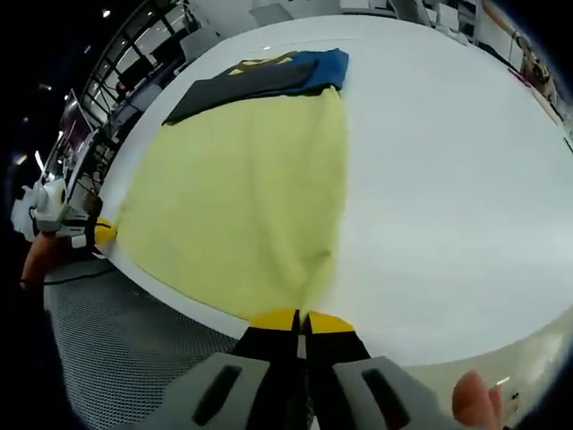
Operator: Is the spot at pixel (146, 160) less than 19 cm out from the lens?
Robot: No
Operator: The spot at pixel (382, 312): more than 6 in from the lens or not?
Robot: No
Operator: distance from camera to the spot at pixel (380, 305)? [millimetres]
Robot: 108 mm from the camera.
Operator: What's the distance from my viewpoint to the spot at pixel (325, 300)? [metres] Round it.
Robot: The spot at pixel (325, 300) sits about 0.12 m away.
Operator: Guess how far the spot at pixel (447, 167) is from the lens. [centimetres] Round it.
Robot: About 12 cm.
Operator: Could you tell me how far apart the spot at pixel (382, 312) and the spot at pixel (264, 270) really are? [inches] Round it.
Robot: Roughly 3 in.
